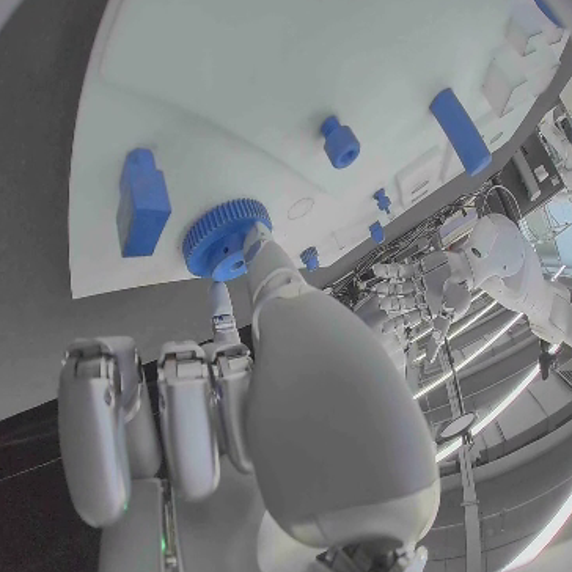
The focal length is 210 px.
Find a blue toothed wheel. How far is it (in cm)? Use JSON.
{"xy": [223, 239], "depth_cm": 11.7}
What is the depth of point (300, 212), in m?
0.160
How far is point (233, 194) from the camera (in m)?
0.105
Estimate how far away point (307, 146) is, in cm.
7.9
